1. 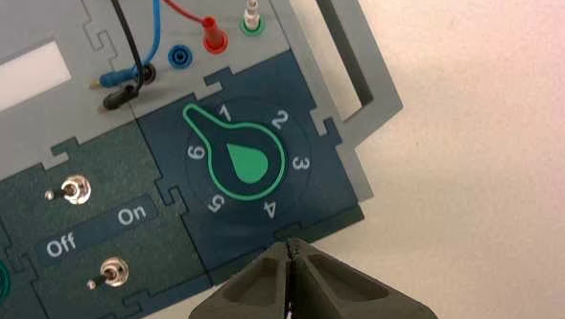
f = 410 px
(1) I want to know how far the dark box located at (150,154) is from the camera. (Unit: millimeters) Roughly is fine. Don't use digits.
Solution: two hundred thirty-three millimetres
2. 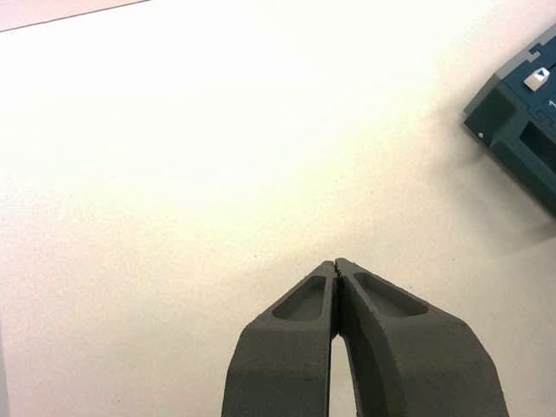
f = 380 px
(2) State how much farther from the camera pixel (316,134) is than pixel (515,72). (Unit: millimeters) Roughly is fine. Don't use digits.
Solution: eighty-five millimetres
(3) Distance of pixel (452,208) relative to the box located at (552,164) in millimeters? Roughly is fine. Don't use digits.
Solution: one hundred two millimetres
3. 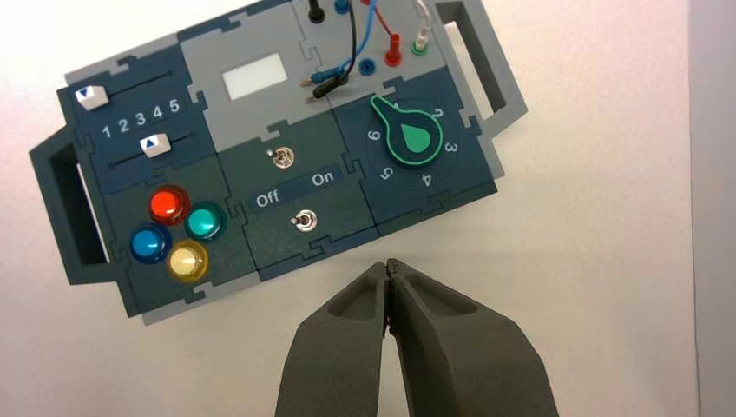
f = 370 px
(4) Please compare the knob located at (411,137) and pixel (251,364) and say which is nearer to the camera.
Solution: the knob located at (411,137)
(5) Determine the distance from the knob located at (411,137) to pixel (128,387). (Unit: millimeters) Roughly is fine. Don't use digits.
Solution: three hundred sixty-nine millimetres
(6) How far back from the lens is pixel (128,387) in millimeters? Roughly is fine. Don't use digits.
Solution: three hundred sixty-seven millimetres
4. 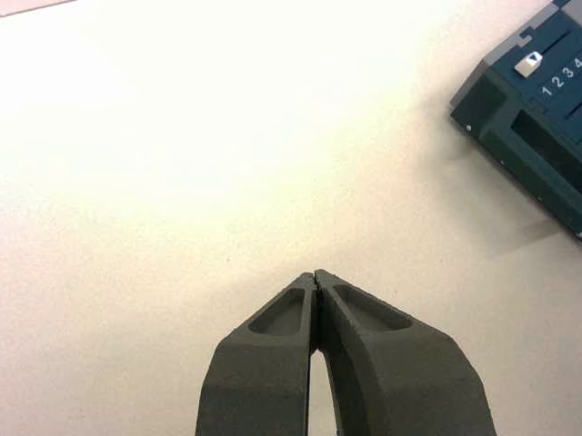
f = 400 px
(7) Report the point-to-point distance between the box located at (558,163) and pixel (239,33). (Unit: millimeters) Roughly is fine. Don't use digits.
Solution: three hundred fifty-one millimetres
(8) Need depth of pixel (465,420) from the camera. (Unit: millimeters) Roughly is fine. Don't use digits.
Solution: sixty-nine millimetres
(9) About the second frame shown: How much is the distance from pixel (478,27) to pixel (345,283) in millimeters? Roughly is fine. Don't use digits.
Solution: four hundred eighty-one millimetres
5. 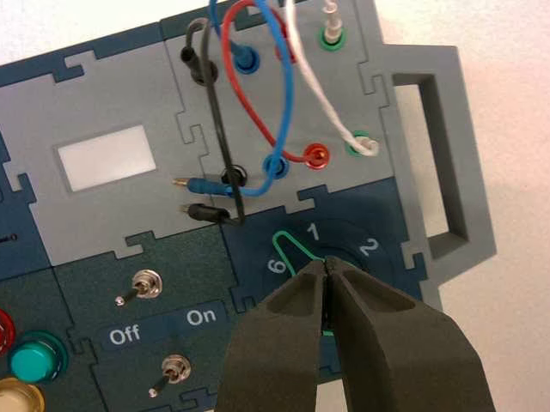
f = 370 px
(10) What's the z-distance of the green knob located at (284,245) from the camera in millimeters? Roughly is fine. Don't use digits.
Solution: two hundred one millimetres
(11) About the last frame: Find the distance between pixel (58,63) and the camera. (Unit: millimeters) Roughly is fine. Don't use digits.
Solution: one hundred ninety-six millimetres
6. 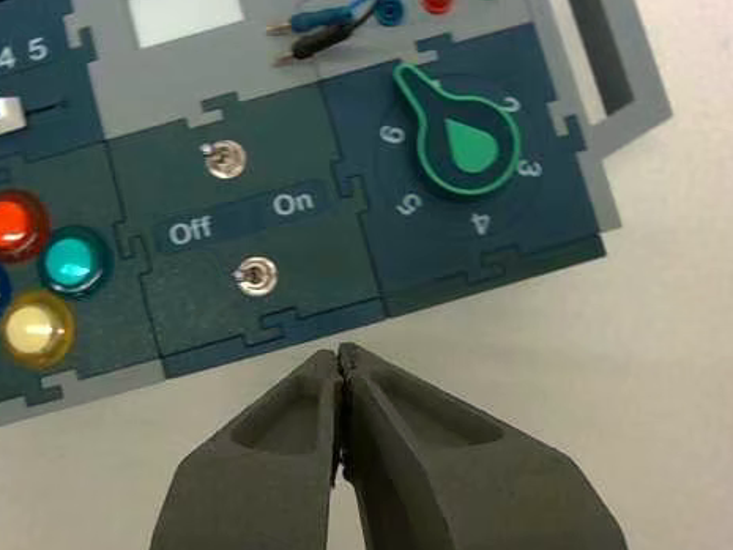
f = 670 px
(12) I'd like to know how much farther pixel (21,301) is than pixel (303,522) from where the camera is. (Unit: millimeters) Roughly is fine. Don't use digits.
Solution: two hundred three millimetres
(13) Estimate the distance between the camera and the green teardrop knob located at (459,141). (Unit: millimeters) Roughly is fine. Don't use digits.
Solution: two hundred seventy-five millimetres
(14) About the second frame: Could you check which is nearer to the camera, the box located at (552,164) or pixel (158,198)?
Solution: the box located at (552,164)
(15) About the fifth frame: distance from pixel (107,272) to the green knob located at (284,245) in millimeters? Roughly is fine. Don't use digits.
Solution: one hundred millimetres
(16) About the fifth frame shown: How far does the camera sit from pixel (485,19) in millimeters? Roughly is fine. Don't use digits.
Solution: two hundred fifty-four millimetres
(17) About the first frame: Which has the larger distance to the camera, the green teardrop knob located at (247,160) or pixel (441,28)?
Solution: pixel (441,28)
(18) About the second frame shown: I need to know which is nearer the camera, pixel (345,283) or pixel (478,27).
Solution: pixel (345,283)
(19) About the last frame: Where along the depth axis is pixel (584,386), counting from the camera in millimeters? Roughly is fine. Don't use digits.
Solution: three hundred eighty-three millimetres
